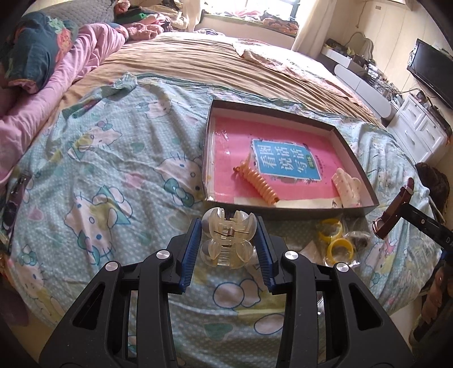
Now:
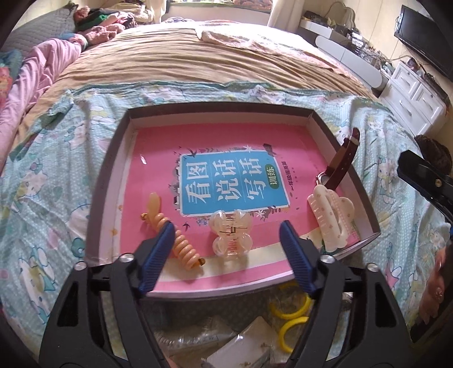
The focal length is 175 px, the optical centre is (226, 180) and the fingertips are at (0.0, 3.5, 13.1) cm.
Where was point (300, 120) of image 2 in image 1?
[325, 132]
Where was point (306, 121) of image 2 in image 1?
[328, 133]
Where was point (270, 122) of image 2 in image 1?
[306, 130]
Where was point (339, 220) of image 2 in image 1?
[352, 190]
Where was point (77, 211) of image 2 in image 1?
[170, 160]
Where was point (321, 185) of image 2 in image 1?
[341, 169]
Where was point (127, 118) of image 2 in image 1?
[211, 106]
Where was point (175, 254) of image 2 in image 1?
[262, 193]
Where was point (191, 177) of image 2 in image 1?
[262, 152]
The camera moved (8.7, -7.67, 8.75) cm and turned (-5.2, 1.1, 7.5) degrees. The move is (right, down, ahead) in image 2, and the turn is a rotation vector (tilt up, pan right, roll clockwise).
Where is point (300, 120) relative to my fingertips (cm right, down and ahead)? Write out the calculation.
In image 1: (325, 132)
Lens distortion: too large to triangulate
Estimated depth ≈ 27.0 cm
Right of the camera ≈ 12.9 cm
Down from the camera ≈ -10.4 cm
Offset = (right, down, depth) − fingertips = (12.9, -10.4, 27.0) − (0.0, 3.5, 13.1) = (12.9, -13.9, 13.9) cm
Between the fingers? no
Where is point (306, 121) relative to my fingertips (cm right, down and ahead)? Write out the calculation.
In image 1: (328, 133)
Lens distortion: too large to triangulate
Estimated depth ≈ 27.1 cm
Right of the camera ≈ 14.0 cm
Down from the camera ≈ -10.4 cm
Offset = (right, down, depth) − fingertips = (14.0, -10.4, 27.1) − (0.0, 3.5, 13.1) = (14.0, -13.9, 14.0) cm
Between the fingers? no
